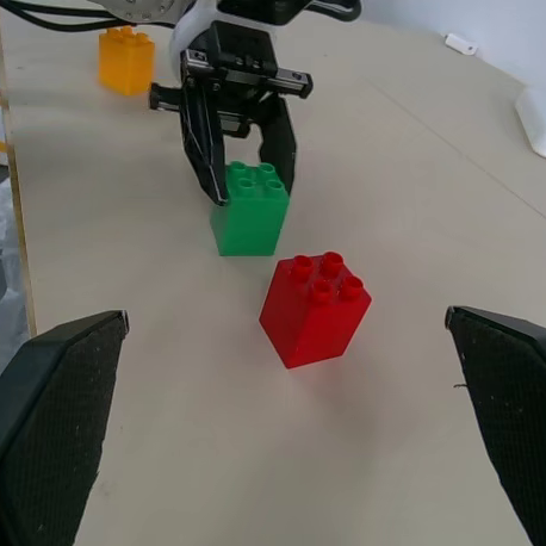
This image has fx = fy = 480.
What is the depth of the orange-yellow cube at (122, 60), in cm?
35.6
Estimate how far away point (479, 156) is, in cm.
46.3
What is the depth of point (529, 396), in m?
0.07
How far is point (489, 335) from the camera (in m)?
0.09
